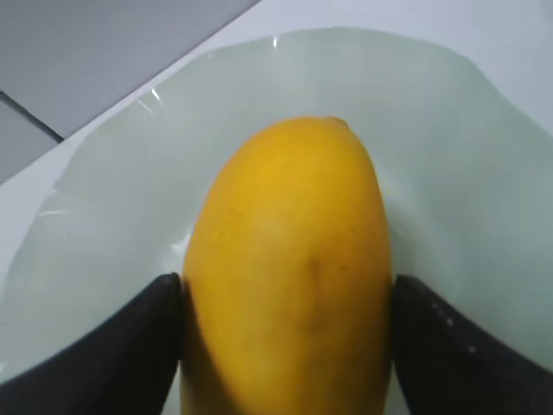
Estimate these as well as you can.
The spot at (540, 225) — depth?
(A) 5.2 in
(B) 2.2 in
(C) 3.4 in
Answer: A
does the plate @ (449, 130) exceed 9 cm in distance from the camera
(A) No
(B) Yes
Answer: B
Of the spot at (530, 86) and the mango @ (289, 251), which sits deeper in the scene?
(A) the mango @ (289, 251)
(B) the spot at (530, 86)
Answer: B
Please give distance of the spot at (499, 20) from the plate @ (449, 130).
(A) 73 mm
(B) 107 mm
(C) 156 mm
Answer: B
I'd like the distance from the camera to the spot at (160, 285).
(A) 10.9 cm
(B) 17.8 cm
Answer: A
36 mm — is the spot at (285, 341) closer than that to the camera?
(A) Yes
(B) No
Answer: B
